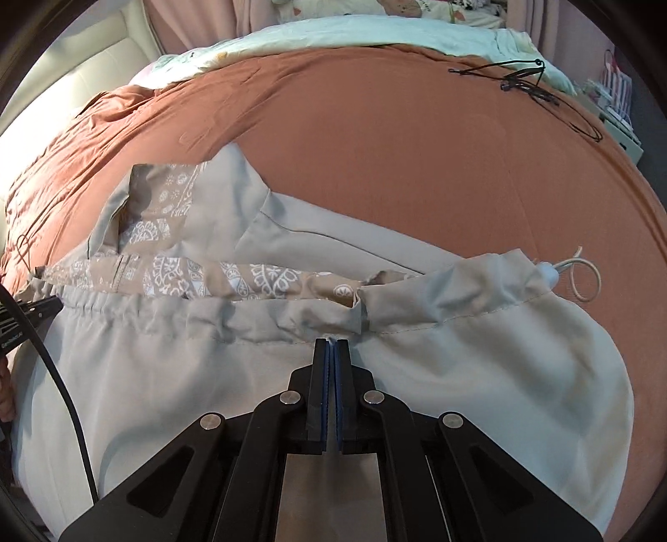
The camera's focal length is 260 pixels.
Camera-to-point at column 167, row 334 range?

Approximately 13.9cm

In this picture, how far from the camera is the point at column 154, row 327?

Approximately 14.0cm

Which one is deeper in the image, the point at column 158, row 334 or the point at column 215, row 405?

The point at column 158, row 334

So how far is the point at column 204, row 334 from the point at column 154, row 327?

Approximately 4.4cm

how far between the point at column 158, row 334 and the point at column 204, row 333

Approximately 4.0cm

